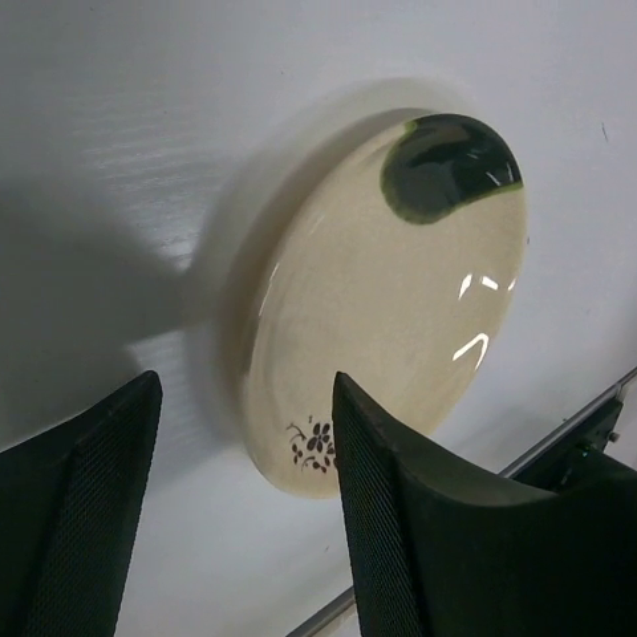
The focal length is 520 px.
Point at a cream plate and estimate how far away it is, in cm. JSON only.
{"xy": [386, 291], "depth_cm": 20.4}
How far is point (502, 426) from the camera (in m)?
0.351
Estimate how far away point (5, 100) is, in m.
0.102
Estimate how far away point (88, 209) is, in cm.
12.2
